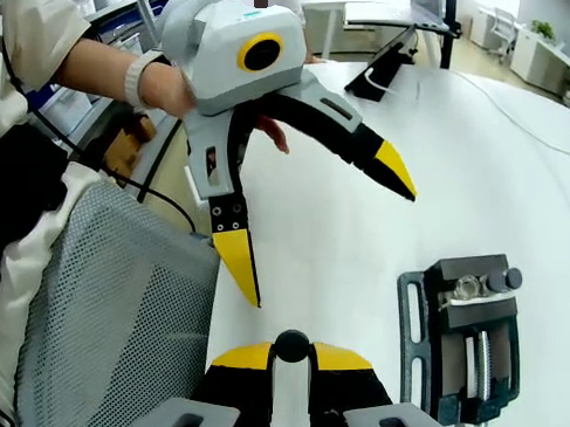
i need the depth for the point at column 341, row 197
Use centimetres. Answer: 28 cm
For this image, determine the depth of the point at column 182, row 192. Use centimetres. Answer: 142 cm
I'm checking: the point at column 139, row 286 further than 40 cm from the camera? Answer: Nope
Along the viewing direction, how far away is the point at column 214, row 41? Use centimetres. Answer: 10 cm
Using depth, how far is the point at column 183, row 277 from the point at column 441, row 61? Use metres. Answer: 0.94 m
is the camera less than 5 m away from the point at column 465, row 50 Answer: Yep
